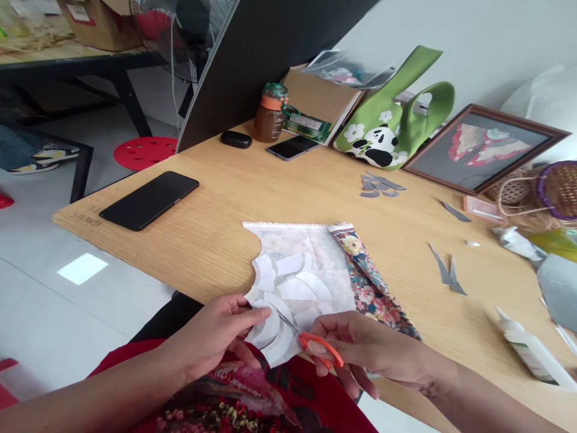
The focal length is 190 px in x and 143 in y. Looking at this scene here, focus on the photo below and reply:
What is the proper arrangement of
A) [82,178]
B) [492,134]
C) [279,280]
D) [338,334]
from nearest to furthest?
[338,334]
[279,280]
[492,134]
[82,178]

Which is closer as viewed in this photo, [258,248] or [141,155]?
[258,248]

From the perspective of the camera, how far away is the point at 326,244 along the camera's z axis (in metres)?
0.362

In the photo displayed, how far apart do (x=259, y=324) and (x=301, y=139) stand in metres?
0.651

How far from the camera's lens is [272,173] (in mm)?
449

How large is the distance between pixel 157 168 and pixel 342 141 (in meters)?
0.484

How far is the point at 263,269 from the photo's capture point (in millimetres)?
290

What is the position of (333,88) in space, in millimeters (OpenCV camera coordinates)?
(100, -390, 448)

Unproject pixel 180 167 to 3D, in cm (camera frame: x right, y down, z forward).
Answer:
(-23.7, -14.1, 38.3)

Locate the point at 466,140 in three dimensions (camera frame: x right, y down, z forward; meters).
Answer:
(0.458, -0.262, 0.553)

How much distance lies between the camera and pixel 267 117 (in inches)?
18.71

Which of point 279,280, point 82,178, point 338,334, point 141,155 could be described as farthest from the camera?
point 82,178

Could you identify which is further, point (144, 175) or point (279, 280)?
point (144, 175)

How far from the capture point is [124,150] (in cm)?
73.0

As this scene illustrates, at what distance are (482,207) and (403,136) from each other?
1.110ft

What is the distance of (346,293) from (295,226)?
165 millimetres

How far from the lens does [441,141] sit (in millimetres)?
559

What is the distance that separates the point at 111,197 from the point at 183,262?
21.2 centimetres

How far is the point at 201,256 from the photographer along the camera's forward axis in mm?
285

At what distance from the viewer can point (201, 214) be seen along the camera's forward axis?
1.094 feet

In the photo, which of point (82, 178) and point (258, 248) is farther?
point (82, 178)

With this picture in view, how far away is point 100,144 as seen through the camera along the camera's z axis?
1.314m

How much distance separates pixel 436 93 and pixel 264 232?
2.114 ft
